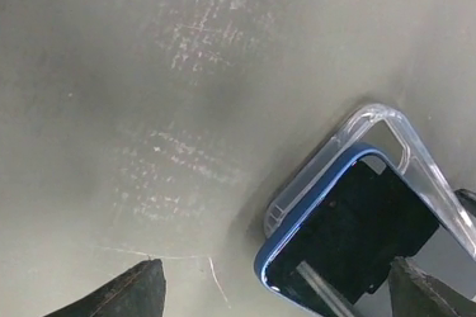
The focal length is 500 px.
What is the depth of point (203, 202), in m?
0.187
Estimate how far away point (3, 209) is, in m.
0.153
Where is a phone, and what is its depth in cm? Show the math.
Location: (325, 259)
Edges: (310, 308), (428, 206)
Size in pixels = √((428 - 310)² + (308 - 206)²) = 156 px
Physical size ≈ 6.9 cm
Distance from the camera = focal length · physical size / size in pixels = 500 · 6.9 / 156 = 22.1 cm
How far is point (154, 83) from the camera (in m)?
0.158
